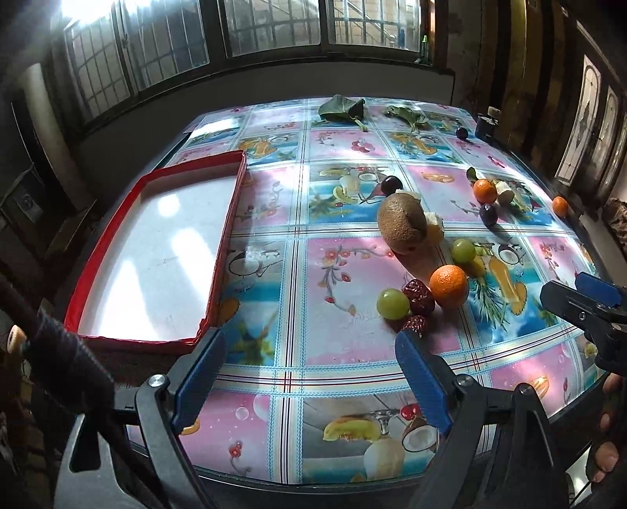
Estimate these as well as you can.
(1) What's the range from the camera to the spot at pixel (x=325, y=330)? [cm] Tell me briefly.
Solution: Seen from the camera, the spot at pixel (x=325, y=330) lies at a depth of 18.2 cm.
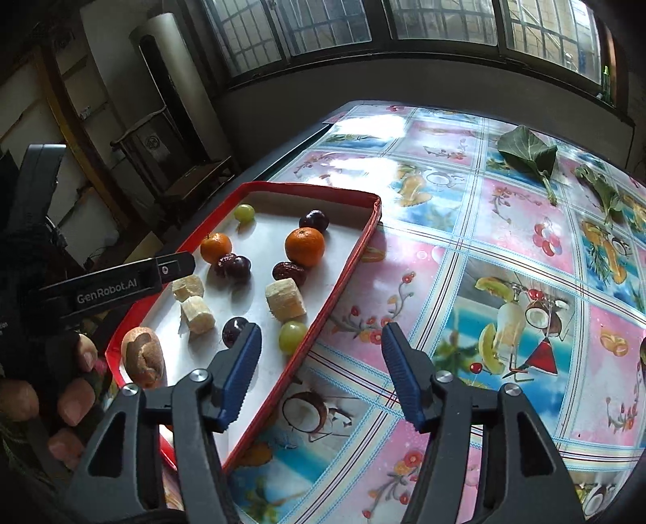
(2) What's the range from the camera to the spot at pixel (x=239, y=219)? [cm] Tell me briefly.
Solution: Seen from the camera, the spot at pixel (x=239, y=219) lies at a depth of 30.9 cm.
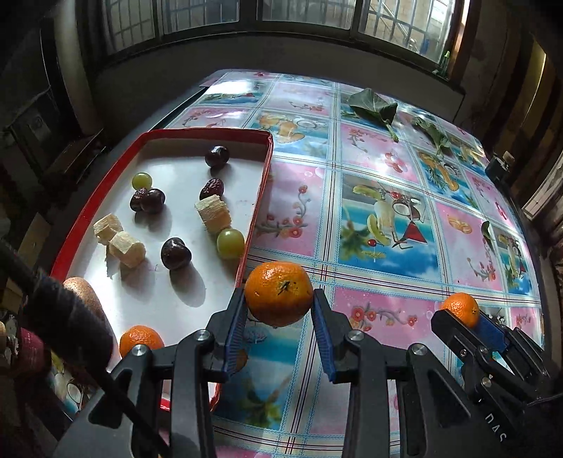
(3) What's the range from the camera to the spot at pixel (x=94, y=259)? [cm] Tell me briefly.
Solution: Seen from the camera, the spot at pixel (x=94, y=259) lies at a depth of 17.2 cm.
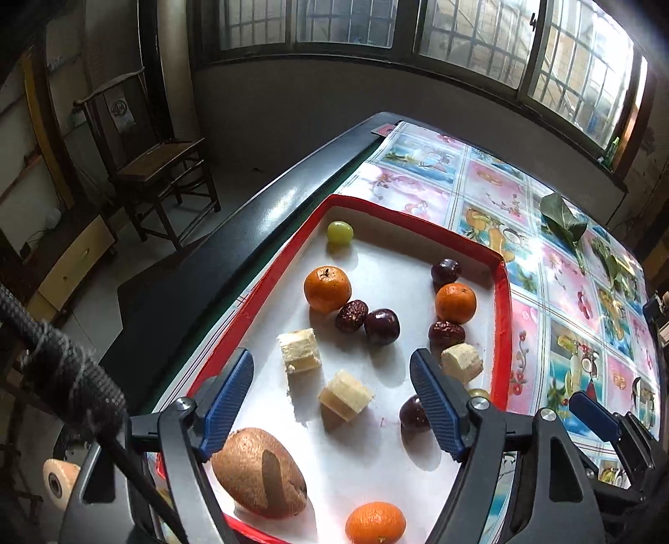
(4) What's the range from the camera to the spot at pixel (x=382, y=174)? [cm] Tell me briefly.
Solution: Seen from the camera, the spot at pixel (x=382, y=174) lies at a depth of 35.8 cm.
